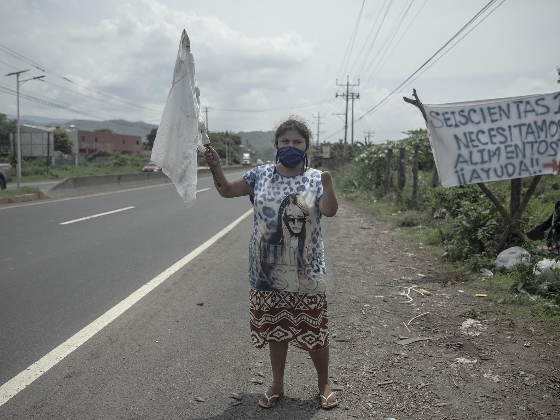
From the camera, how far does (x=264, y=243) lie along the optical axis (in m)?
2.76

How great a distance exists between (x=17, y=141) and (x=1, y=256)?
15949 millimetres

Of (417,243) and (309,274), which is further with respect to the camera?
(417,243)

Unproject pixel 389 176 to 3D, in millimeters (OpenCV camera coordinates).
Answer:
(3559, -1097, 15195)

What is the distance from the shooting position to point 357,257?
7.17 meters

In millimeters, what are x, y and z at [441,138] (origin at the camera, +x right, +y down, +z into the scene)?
(1893, -843, 5481)

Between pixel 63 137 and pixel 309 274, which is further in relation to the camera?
pixel 63 137

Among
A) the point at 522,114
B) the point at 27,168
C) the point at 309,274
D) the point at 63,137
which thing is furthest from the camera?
the point at 63,137

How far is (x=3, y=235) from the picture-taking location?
8.47 meters

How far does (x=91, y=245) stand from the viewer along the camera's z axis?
7616mm

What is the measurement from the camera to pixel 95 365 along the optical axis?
3319mm

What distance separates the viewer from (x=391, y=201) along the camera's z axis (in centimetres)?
1415

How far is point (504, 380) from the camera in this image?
3.14 meters

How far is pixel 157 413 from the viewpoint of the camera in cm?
273

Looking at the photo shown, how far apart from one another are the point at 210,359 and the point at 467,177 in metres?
3.62

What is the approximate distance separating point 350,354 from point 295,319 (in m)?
0.96

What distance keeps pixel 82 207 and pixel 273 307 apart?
38.4 feet

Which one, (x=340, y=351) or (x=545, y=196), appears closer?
(x=340, y=351)

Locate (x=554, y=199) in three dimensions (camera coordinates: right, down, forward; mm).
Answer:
(6162, -233, 10488)

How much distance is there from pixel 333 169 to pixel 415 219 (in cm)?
3050

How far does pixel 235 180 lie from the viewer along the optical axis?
2.96 meters

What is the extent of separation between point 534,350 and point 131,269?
15.2 ft

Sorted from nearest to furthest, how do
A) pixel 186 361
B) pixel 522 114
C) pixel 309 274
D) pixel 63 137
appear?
pixel 309 274 < pixel 186 361 < pixel 522 114 < pixel 63 137
